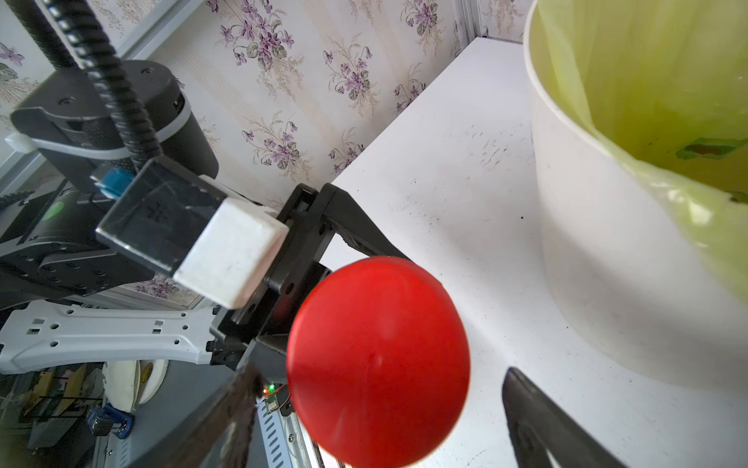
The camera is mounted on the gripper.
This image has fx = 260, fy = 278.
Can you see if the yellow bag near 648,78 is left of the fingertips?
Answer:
No
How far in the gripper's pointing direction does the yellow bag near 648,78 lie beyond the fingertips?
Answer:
Approx. 19.4 centimetres
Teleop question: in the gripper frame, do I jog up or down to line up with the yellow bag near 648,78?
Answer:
Up
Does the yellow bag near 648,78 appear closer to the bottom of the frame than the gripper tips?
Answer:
No
